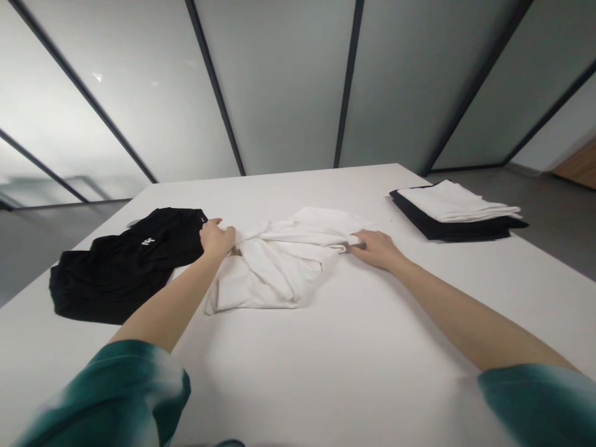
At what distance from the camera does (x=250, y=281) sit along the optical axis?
387 mm

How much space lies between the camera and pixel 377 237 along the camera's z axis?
47.2cm

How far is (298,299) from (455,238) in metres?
0.446

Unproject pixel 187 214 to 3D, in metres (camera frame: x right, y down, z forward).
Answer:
(-0.395, -0.041, 0.643)

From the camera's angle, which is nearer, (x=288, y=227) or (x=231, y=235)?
(x=231, y=235)

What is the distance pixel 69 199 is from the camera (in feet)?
7.199

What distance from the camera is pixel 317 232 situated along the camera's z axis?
509 mm

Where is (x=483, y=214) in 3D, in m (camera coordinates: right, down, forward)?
(0.412, -0.026, 0.490)

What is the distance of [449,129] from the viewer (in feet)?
6.527

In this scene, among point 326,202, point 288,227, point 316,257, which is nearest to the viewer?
point 316,257

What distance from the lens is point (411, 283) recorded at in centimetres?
37.5

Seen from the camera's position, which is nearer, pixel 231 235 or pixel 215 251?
pixel 215 251

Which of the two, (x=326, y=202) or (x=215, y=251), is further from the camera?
(x=326, y=202)

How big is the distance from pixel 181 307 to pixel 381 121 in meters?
2.239

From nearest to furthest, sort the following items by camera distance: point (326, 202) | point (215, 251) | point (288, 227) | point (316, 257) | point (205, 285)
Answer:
point (205, 285), point (215, 251), point (316, 257), point (288, 227), point (326, 202)

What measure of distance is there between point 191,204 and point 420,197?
765 mm

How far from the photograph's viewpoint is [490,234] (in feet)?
1.747

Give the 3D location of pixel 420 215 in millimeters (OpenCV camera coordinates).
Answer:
(318, -26, 554)

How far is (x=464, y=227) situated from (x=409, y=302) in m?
0.290

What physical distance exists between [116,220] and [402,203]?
3.186 feet

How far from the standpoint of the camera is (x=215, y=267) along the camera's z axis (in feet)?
1.224

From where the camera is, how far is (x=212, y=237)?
0.407m

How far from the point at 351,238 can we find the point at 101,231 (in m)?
0.801
